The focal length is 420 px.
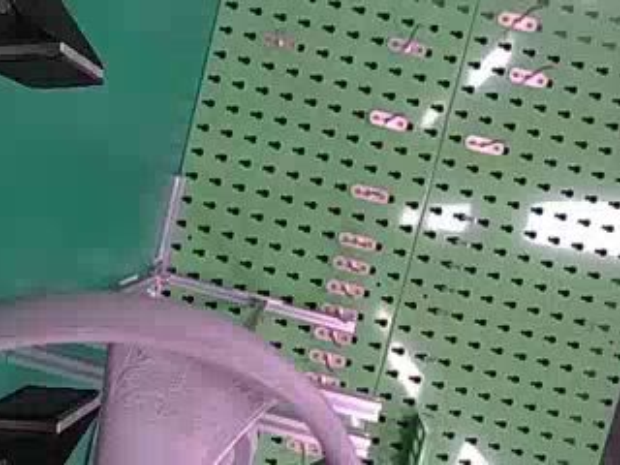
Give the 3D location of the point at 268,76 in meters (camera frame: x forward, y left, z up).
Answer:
(0.842, 0.084, 0.315)

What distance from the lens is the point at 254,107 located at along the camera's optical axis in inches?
33.25

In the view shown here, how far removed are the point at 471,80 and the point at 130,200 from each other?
2.257 ft

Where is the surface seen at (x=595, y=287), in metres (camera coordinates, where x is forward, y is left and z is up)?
(0.867, -0.590, -0.114)

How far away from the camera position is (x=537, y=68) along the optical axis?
845 mm

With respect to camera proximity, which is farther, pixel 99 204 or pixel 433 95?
pixel 433 95

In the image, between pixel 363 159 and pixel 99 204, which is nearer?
pixel 99 204

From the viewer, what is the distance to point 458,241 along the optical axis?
86.6cm

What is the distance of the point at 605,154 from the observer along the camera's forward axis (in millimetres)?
854

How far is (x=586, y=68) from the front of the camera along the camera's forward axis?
33.29 inches

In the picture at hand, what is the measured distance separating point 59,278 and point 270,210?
427 millimetres

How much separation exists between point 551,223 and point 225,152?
680 mm

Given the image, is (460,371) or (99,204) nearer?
(99,204)

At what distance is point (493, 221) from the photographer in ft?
2.82

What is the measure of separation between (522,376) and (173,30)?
3.075ft

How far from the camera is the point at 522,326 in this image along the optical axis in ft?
2.86

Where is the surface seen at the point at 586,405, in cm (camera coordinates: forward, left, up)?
(88.0, -58.0, -36.5)

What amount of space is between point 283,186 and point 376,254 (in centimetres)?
23.6

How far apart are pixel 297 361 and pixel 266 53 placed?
0.64 meters

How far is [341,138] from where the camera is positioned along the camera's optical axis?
0.85 meters

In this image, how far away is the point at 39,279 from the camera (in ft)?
1.54
